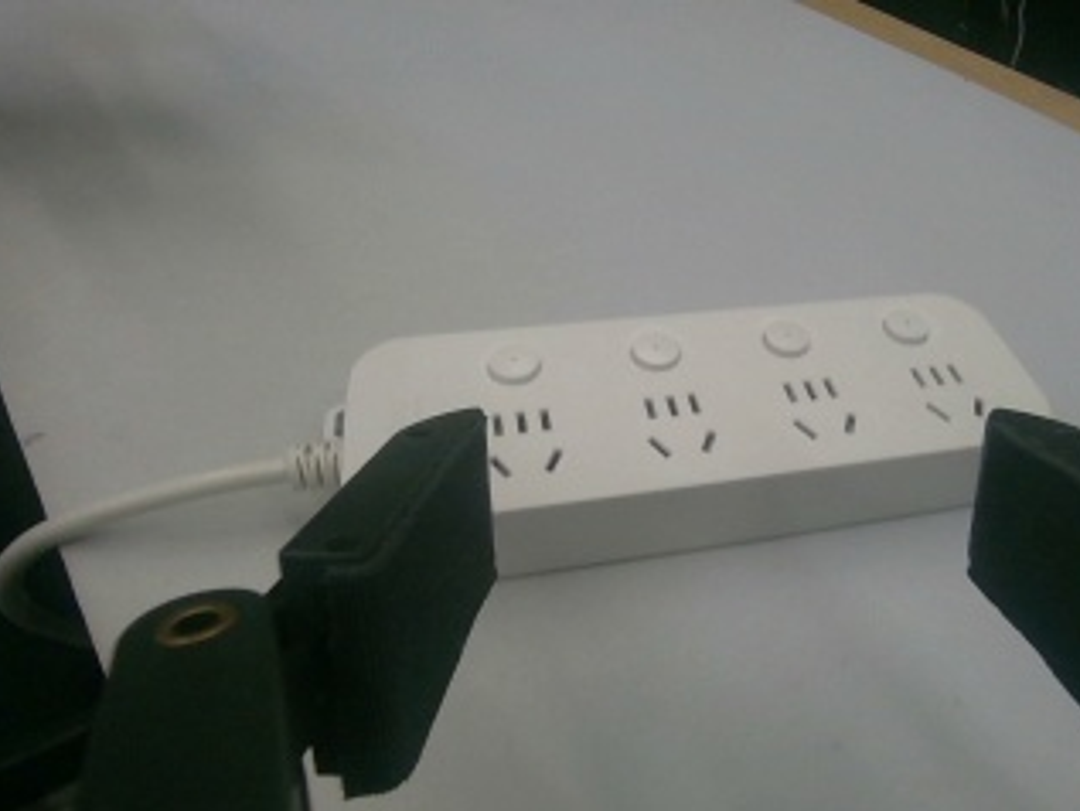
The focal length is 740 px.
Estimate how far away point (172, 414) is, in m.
0.232
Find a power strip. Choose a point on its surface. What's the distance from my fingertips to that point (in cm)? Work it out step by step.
Where the fingertips would meet: at (708, 451), depth ≈ 11.2 cm
Power strip: at (696, 431), depth ≈ 20.5 cm
Ahead = object depth − fingertip depth = 20.5 − 11.2 = 9.3 cm
Right of the fingertips ≈ 0.4 cm
Down from the fingertips ≈ 0.0 cm
Straight-line distance = √(ahead² + right² + down²) = √(9.3² + 0.4² + 0.0²) = 9.3 cm
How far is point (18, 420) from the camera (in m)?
0.225
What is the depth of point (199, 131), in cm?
34.9
